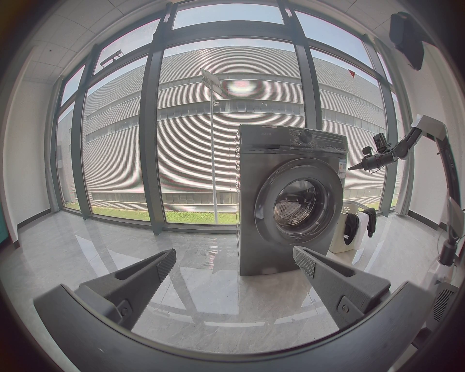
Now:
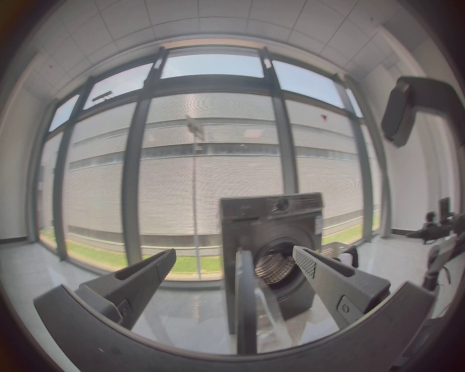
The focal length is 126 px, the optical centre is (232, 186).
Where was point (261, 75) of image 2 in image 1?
[283, 23]
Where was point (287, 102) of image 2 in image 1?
[312, 51]
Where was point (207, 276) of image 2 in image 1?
[224, 224]
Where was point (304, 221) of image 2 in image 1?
[327, 160]
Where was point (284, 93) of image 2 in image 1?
[308, 41]
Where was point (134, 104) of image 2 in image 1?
[146, 58]
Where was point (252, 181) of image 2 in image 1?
hidden
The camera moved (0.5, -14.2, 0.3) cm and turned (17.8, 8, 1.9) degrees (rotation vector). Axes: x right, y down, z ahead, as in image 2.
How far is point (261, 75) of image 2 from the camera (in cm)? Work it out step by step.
In image 1: (283, 23)
Lens distortion: too large to triangulate
Depth by eye ≈ 120.2 cm
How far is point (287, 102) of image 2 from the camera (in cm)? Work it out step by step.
In image 1: (312, 51)
Lens distortion: too large to triangulate
Depth by eye ≈ 128.9 cm
